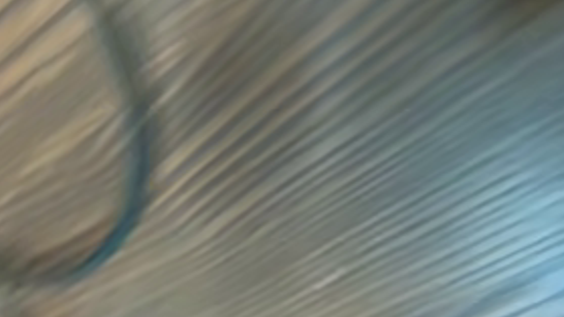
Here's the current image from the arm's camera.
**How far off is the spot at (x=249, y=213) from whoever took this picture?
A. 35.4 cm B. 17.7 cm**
B.

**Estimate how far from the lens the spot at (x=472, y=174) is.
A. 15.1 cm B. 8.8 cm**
A.

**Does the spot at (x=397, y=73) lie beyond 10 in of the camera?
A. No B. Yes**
A.

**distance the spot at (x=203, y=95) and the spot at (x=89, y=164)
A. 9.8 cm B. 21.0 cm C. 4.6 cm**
C.

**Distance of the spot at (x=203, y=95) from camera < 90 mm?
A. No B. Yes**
A.

